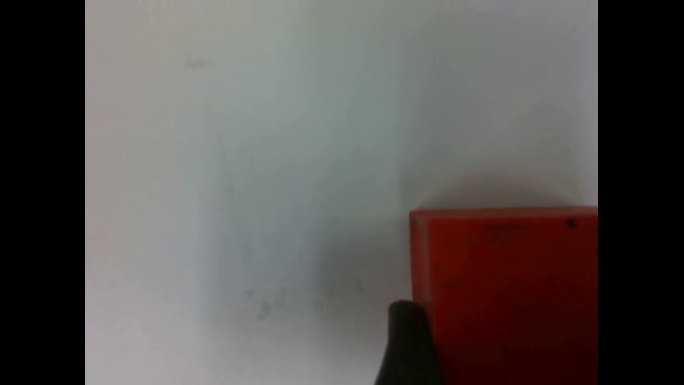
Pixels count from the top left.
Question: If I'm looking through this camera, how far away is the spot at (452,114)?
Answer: The depth is 0.141 m.

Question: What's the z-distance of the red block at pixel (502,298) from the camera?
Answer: Maybe 0.098 m.

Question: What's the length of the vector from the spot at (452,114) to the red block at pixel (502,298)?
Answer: They're about 0.062 m apart.

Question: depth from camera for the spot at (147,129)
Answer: I'd say 0.147 m.

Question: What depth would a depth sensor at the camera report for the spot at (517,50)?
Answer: The spot at (517,50) sits about 0.140 m away.

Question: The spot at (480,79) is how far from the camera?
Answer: The depth is 0.141 m.

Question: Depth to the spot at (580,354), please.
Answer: About 0.097 m.

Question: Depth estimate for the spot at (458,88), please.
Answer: It's about 0.141 m away.

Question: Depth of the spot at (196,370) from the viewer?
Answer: 0.145 m, roughly.

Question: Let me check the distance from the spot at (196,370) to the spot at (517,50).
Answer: Approximately 0.131 m.

